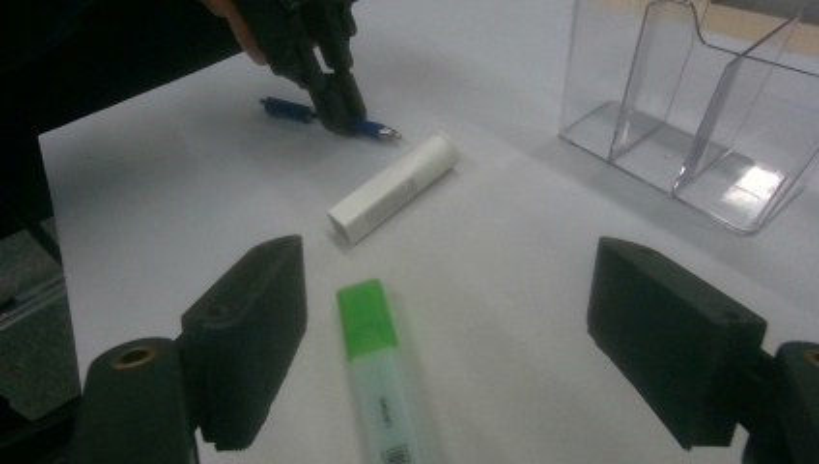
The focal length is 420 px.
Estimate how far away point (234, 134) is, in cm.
34.8
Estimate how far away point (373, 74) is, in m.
0.380
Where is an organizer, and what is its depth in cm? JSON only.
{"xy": [696, 107], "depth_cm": 19.7}
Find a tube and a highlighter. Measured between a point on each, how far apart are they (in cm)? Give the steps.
Tube: at (391, 202), depth ≈ 25.1 cm
Highlighter: at (381, 385), depth ≈ 17.7 cm
Difference across the image ≈ 8.3 cm
Depth difference = 25.1 − 17.7 = 7.4 cm
Straight-line distance = √(difference across the image² + depth difference²) = √(8.3² + 7.4²) = 11.1 cm
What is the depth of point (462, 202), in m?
0.261
